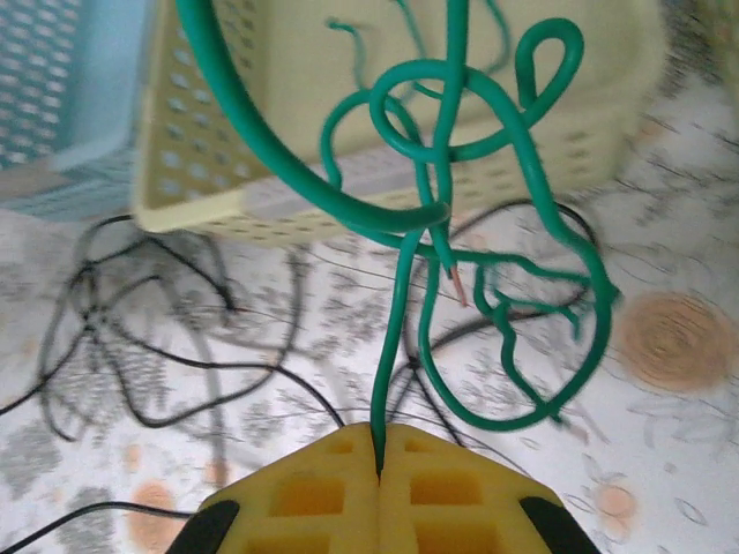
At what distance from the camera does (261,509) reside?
2.40 inches

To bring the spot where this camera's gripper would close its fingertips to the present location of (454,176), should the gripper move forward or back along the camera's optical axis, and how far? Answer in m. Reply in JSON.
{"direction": "forward", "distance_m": 0.083}

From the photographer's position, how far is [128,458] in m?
0.286

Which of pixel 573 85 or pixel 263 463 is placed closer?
pixel 573 85

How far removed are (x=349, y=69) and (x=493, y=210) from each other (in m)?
0.128

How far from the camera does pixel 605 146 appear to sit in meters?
0.157

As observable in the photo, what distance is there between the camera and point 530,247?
0.205 meters

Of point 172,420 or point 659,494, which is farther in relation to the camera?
point 172,420

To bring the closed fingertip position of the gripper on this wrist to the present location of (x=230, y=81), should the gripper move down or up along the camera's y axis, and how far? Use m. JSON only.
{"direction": "up", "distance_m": 0.058}

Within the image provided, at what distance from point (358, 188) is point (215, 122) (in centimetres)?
13.7

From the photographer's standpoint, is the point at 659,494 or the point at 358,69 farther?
the point at 358,69

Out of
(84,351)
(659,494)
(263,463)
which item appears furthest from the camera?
(84,351)

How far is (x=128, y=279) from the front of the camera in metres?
0.324

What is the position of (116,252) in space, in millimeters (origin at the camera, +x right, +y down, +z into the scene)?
(-194, -18, 337)

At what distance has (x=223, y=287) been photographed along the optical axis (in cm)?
28.2

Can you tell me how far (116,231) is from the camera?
342mm

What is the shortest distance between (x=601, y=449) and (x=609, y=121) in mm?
125

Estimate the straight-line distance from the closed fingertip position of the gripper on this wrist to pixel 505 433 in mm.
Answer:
116

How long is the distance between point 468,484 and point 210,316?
24.1cm

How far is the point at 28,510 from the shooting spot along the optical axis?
12.50 inches

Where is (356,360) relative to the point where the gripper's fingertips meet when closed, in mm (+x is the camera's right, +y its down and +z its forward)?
(-10, 7, 138)

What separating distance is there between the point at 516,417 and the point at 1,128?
419 millimetres

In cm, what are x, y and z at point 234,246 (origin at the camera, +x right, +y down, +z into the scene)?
(-8.7, -1.9, 28.5)

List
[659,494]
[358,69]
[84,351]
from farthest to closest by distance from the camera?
[84,351] > [358,69] > [659,494]

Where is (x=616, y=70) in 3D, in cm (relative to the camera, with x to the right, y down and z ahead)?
(11.0, -9.3, 20.2)

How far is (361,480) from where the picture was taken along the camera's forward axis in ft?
0.223

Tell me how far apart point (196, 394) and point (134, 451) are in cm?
6.2
